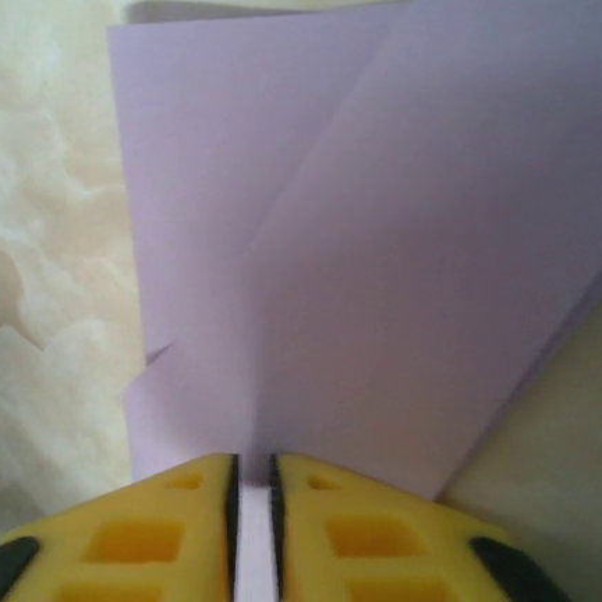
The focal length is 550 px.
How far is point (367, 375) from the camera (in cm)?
7.3
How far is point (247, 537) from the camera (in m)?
0.102
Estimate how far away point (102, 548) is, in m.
0.070
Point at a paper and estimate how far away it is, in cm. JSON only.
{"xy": [385, 198], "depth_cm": 6.4}
